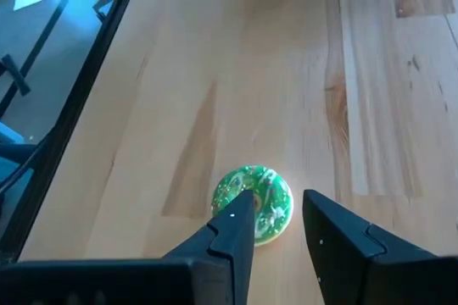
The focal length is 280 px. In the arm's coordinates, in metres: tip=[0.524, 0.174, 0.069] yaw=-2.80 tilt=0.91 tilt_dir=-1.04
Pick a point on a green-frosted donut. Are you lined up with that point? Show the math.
Green-frosted donut: at (273, 200)
Spot straight below the gripper: (299, 237)
Offset right in the image ≈ -0.012 m
Offset up in the image ≈ 0.017 m
Image right, in the arm's axes = (cos(yaw), sin(yaw)) = (cos(-2.80), sin(-2.80)) = (-0.942, -0.335)
Image up, in the arm's axes = (-sin(yaw), cos(yaw)) = (0.335, -0.942)
Move = offset right · image right + offset up · image up = -0.012 · (-0.942, -0.335) + 0.017 · (0.335, -0.942) = (0.017, -0.012) m
Goal = tip + move = (0.524, 0.174) + (0.017, -0.012) = (0.541, 0.162) m
Length of the move = √(0.017² + (-0.012)²) = 0.021 m
Lined up (within 0.02 m)? 0.021 ≥ 0.02, so no
